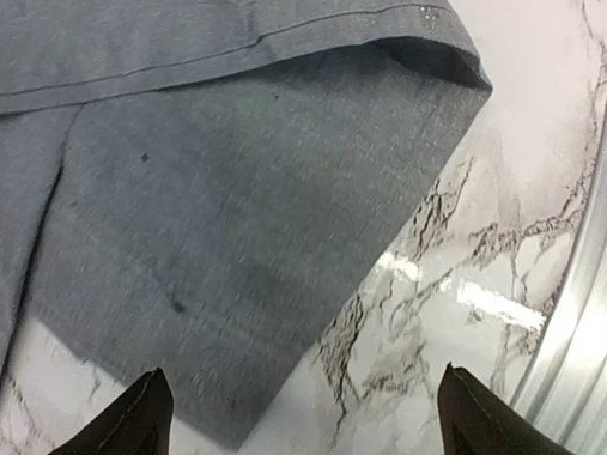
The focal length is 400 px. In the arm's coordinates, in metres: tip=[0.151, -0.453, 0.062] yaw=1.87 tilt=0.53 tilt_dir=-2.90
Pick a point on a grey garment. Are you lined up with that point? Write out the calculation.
Grey garment: at (223, 212)
Where the gripper would land: (300, 345)
Error right in the image ~ -0.028 m
Error up in the image ~ 0.049 m
Image right, in the arm's axes = (cos(yaw), sin(yaw)) = (cos(1.87), sin(1.87)) = (-0.295, 0.956)
Image up, in the arm's axes = (-sin(yaw), cos(yaw)) = (-0.956, -0.295)
Move = error right * image right + error up * image up = -0.028 * (-0.295, 0.956) + 0.049 * (-0.956, -0.295) = (-0.039, -0.041) m
Target = tip + move = (0.151, -0.453) + (-0.039, -0.041) = (0.112, -0.494) m
Distance to move = sqrt((-0.039)**2 + (-0.041)**2) = 0.057 m
Lined up (within 0.02 m)? 0.057 >= 0.02, so no
